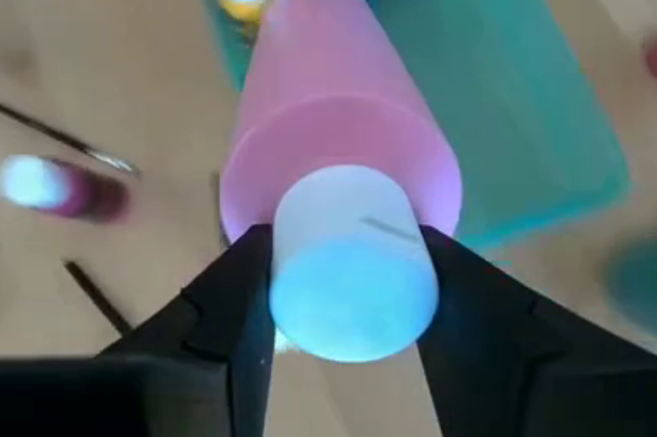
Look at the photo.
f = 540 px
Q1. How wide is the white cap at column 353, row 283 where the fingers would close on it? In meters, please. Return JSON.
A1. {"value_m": 0.025}

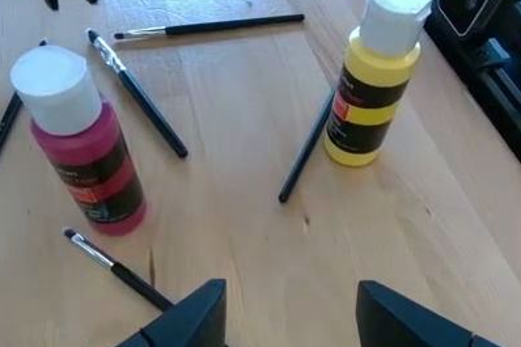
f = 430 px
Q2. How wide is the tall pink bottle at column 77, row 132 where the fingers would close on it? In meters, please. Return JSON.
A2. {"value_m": 0.032}

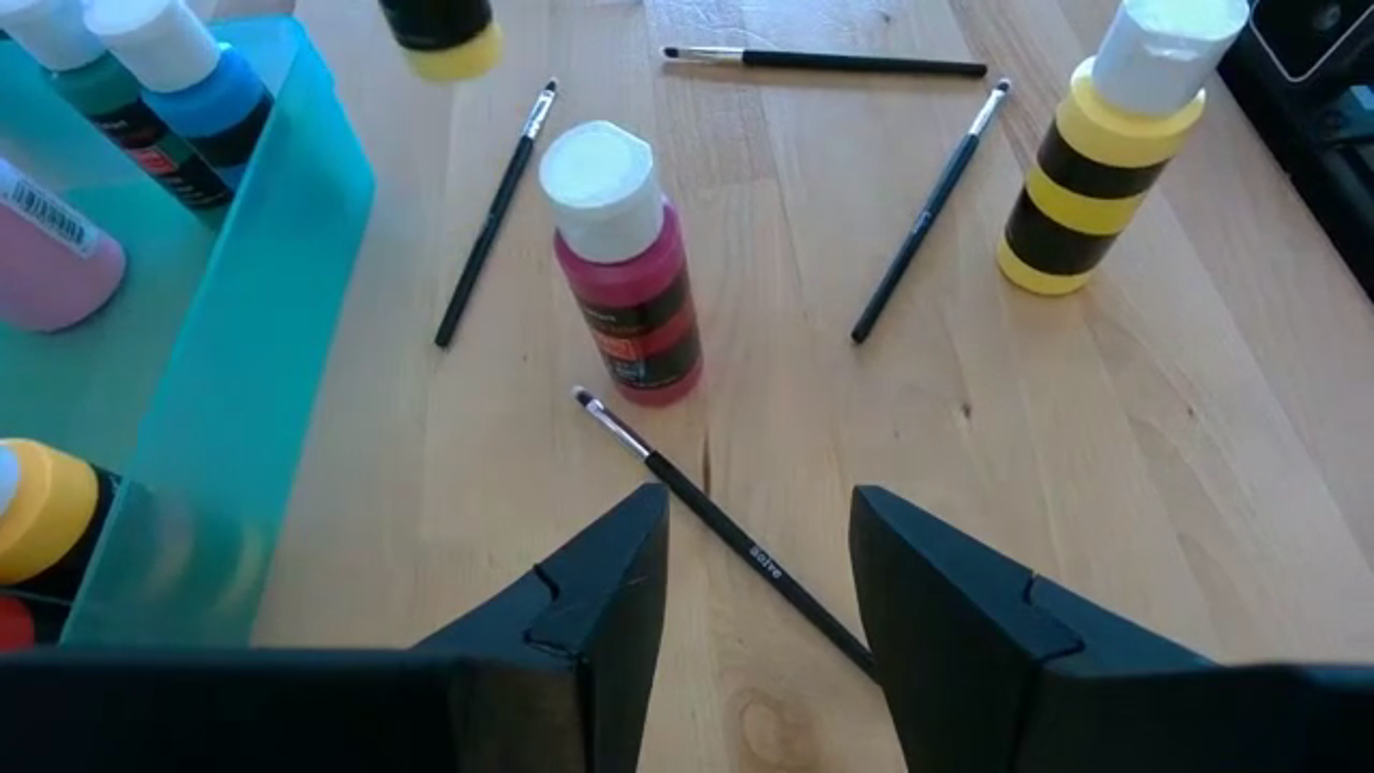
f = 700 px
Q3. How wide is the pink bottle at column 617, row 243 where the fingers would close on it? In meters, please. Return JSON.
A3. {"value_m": 0.031}

